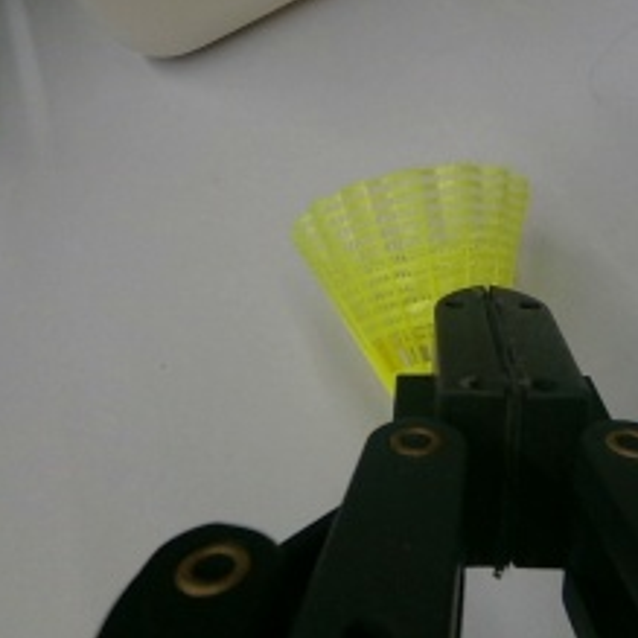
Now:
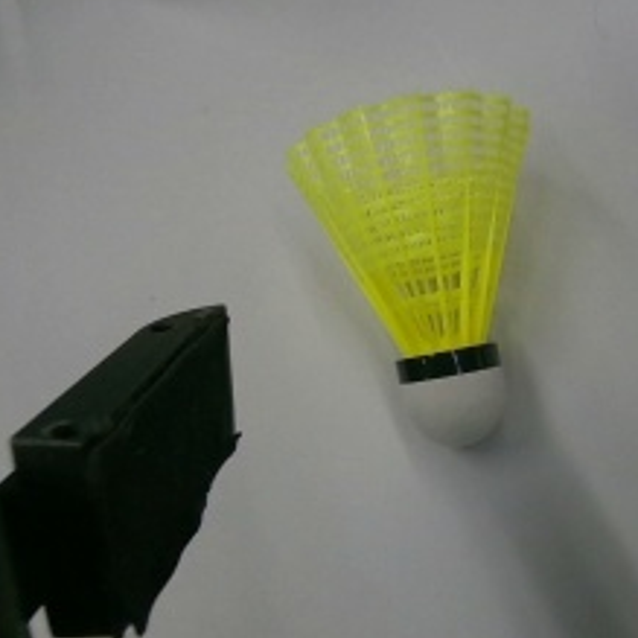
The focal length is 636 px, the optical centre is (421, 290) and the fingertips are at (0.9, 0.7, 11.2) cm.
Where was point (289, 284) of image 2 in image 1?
[297, 351]
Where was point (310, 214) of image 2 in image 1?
[317, 282]
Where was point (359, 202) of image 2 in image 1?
[363, 272]
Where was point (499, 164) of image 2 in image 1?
[498, 232]
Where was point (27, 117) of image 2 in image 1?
[48, 191]
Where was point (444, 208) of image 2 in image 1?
[445, 275]
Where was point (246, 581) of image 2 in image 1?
out of view
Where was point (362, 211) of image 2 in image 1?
[365, 280]
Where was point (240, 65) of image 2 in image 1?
[251, 139]
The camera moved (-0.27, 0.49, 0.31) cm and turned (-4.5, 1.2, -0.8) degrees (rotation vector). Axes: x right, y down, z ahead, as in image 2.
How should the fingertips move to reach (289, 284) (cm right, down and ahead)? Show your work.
Match in image 1: (297, 351)
Lens distortion: small
Corrected for the turn = (297, 351) rotated by (4.5, -1.2, 0.8) degrees = (283, 299)
Shift in y = 299 - 284 = 15 px
Pixels from centre = 299 - 290 = 9 px
Depth = (focal length · move down - pixels from centre · move ahead) / shift = (636 · 0.49 - 9 · 0.31) / 15 = (311.64 - 2.79) / 15 = 308.85 / 15 = 20.6 cm
Right of the camera = (x - centre x) · depth / focal length = (289 - 421) · 20.6 / 636 = -4.3 cm
Down from the camera = (y - centre y) · depth / focal length = (284 - 290) · 20.6 / 636 = -0.2 cm
From the fingertips = (right, down, depth) - fingertips = (-4.3, -0.2, 20.6) - (0.9, 0.7, 11.2) = (-5.2, -0.9, 9.4) cm
Between the fingers? no
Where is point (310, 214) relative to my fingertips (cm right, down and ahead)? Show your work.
Match in image 1: (317, 282)
Lens distortion: small
Corrected for the turn = (317, 282) rotated by (4.5, -1.2, 0.8) degrees = (303, 230)
Shift in y = 230 - 214 = 16 px
Pixels from centre = 230 - 290 = -60 px
Depth = (focal length · move down - pixels from centre · move ahead) / shift = (636 · 0.49 - (-60) · 0.31) / 16 = (311.64 - (-18.6)) / 16 = 330.24 / 16 = 20.6 cm
Right of the camera = (x - centre x) · depth / focal length = (310 - 421) · 20.6 / 636 = -3.6 cm
Down from the camera = (y - centre y) · depth / focal length = (214 - 290) · 20.6 / 636 = -2.5 cm
From the fingertips = (right, down, depth) - fingertips = (-3.6, -2.5, 20.6) - (0.9, 0.7, 11.2) = (-4.5, -3.2, 9.4) cm
Between the fingers? no
